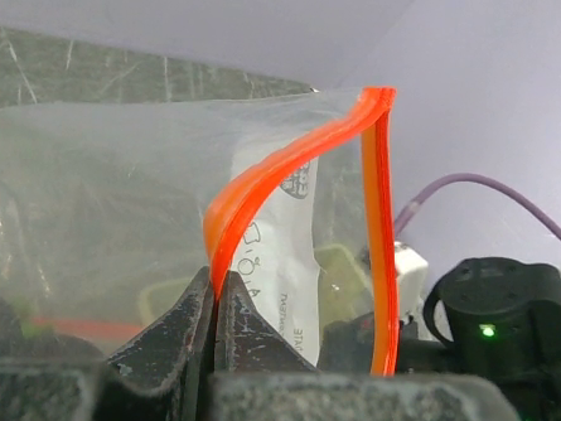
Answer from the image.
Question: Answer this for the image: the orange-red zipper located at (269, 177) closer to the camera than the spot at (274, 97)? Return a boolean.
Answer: true

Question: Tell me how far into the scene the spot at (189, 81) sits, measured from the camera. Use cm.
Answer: 77.6 cm

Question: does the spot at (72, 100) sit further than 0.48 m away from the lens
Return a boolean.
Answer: true

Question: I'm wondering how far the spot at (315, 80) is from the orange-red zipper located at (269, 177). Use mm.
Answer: 883 mm

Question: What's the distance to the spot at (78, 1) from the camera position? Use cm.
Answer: 63.4 cm

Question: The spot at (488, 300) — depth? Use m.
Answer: 0.307 m

